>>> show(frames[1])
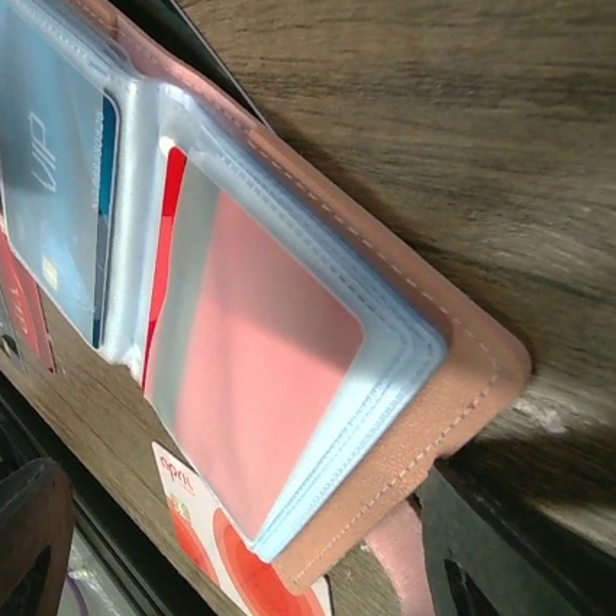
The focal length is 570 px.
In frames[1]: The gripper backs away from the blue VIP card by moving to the right.
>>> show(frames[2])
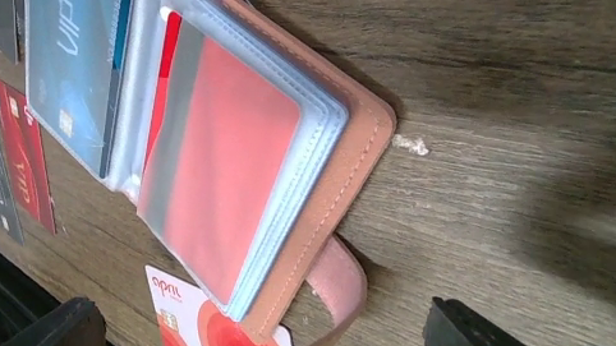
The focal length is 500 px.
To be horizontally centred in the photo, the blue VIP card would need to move right.
